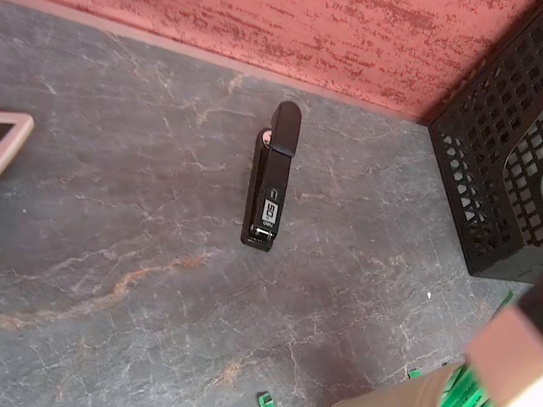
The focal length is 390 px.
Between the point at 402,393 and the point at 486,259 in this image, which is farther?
the point at 486,259

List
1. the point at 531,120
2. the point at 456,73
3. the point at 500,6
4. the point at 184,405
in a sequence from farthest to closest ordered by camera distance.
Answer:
the point at 456,73 → the point at 500,6 → the point at 531,120 → the point at 184,405

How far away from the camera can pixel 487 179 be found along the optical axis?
524 millimetres

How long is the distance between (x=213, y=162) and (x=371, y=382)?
0.273 metres

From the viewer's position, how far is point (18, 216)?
1.107 feet

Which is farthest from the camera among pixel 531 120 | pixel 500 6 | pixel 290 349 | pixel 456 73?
pixel 456 73

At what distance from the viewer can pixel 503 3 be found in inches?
20.40

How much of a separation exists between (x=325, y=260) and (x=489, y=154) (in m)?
0.289

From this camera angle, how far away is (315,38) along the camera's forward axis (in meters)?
0.543

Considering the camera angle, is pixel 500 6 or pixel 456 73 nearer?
pixel 500 6

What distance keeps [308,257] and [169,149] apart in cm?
17.6

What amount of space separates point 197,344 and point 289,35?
0.383 m

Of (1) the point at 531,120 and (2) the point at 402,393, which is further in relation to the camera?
(1) the point at 531,120

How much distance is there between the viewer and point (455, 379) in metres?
0.239

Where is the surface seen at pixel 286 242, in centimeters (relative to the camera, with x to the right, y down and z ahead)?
(1.8, 4.2, 42.4)

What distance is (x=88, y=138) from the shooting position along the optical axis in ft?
1.301

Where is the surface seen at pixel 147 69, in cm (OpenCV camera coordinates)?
(-12.9, -13.1, 46.9)

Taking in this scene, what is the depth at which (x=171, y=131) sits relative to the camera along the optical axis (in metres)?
0.439

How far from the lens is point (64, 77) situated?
1.380 ft

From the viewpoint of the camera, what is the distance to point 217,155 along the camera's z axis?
44.6 centimetres

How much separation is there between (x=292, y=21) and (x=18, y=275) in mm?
397

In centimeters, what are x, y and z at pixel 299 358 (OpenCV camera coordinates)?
(2.8, 13.9, 36.2)

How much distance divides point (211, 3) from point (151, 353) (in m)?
0.374
